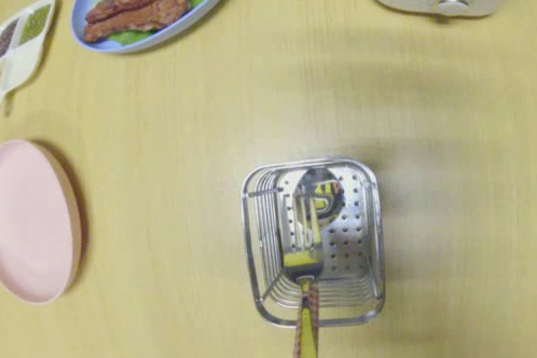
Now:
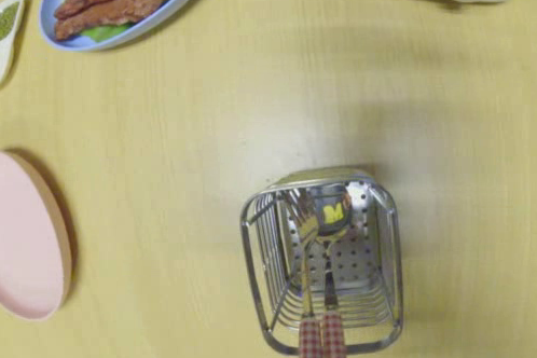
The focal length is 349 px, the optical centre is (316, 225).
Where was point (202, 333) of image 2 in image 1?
[200, 324]
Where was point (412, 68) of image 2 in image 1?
[404, 78]
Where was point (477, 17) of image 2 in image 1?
[464, 31]
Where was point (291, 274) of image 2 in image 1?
[287, 262]
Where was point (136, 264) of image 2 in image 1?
[143, 254]
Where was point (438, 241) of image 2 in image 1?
[427, 238]
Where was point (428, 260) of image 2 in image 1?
[418, 256]
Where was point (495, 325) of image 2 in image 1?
[485, 324]
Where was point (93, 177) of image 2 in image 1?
[109, 170]
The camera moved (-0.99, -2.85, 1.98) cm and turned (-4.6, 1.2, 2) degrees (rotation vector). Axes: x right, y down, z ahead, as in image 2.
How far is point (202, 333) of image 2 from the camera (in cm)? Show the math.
In image 1: (200, 324)
Lens distortion: too large to triangulate
Estimated depth: about 31.1 cm
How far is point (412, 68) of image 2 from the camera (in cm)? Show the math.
In image 1: (404, 78)
Lens distortion: too large to triangulate
Estimated depth: about 24.0 cm
